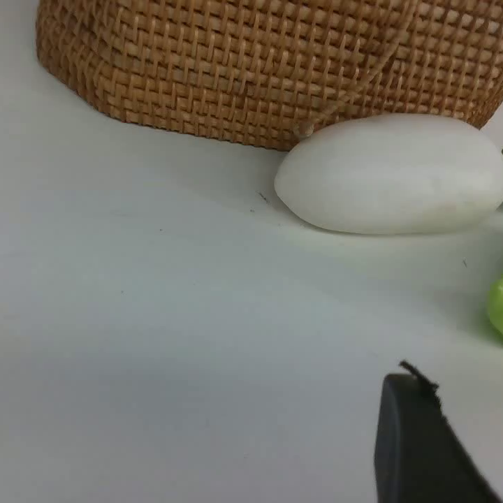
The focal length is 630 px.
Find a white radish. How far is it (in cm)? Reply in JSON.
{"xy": [395, 173], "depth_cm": 29.1}
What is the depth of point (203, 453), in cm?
21.2
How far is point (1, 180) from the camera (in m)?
0.265
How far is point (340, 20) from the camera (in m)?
0.281
